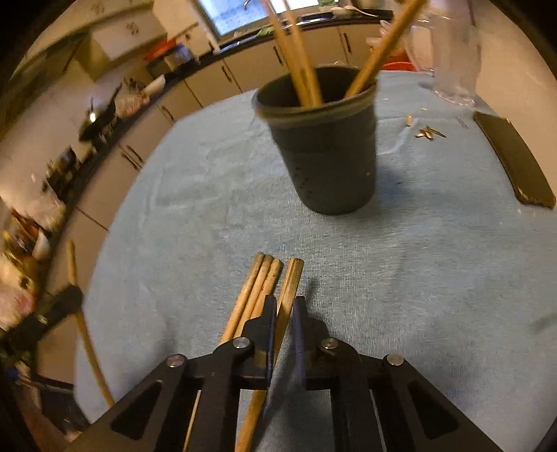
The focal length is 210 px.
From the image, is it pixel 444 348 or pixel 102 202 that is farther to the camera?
pixel 102 202

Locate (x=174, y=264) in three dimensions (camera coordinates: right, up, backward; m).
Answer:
(-0.114, -0.019, -0.207)

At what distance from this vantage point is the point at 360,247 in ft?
0.50

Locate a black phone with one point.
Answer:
(515, 163)

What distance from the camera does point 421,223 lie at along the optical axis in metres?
0.14

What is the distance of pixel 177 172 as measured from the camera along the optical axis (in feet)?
0.98

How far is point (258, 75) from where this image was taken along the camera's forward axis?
1050mm

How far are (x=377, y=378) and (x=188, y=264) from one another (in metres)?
0.19

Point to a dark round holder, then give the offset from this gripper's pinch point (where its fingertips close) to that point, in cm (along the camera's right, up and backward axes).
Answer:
(327, 156), offset (2.5, 8.8, 1.4)

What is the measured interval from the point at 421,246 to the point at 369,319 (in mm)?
66

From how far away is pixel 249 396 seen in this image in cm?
12.5

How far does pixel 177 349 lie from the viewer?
160 millimetres

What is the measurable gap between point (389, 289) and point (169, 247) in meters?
0.22

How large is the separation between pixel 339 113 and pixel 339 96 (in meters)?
0.06

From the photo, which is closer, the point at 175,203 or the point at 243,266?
the point at 243,266

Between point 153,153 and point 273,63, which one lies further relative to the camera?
point 273,63

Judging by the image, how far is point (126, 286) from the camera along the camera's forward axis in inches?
8.79

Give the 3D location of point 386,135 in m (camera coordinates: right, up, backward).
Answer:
(0.115, 0.122, -0.194)

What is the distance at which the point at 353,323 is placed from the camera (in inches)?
5.07
